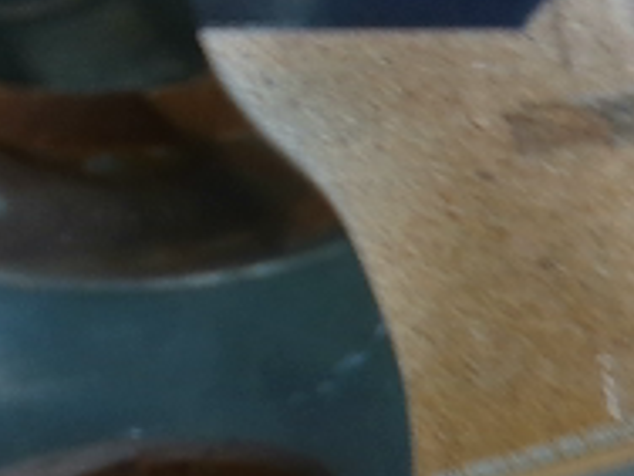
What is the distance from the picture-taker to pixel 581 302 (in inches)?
9.34

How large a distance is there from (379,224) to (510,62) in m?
0.047

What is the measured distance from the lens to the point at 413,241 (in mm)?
240

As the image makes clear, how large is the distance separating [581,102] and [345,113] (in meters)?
0.053

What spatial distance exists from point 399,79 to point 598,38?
4.4 cm

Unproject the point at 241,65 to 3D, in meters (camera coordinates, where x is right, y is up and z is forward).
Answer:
(-0.018, 0.040, 0.241)

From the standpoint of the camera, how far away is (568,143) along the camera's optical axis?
235mm

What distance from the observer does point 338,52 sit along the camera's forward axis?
0.779ft

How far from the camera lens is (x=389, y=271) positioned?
0.241 metres

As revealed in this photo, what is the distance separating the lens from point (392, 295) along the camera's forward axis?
9.50 inches

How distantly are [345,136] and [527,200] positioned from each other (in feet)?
0.144

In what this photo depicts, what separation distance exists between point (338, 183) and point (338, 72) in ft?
0.084

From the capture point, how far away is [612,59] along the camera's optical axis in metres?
0.232

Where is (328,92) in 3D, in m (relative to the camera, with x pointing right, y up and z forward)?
(0.003, 0.033, 0.239)

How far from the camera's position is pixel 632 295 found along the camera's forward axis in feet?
0.774

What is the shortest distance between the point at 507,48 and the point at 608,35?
0.022m

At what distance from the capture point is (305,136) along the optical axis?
240 millimetres

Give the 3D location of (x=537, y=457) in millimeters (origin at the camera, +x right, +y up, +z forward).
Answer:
(39, -38, 182)
